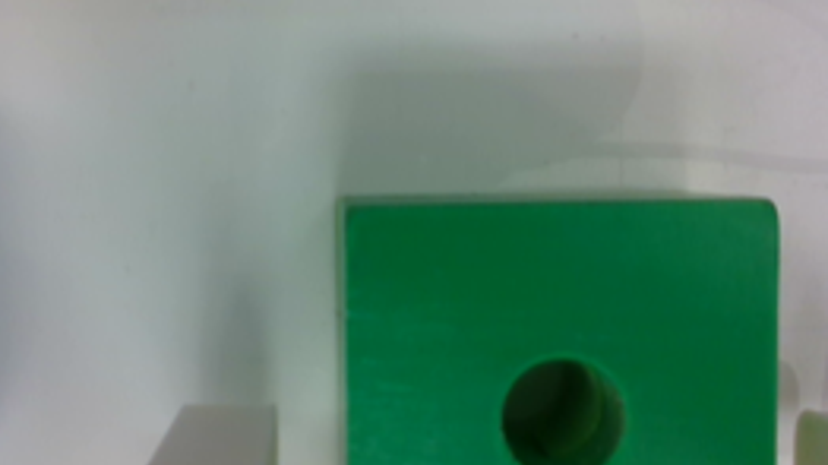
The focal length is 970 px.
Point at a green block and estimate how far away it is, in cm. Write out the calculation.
Location: (639, 371)
Edge pixels: (349, 382), (775, 382)
Span in pixels = 775 - 349 = 426 px
Physical span ≈ 5.8 cm
Distance = focal length · physical span / span in pixels = 970 · 5.8 / 426 = 13.2 cm
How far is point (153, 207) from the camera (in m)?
0.161
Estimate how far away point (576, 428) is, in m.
0.147
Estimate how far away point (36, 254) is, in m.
0.161
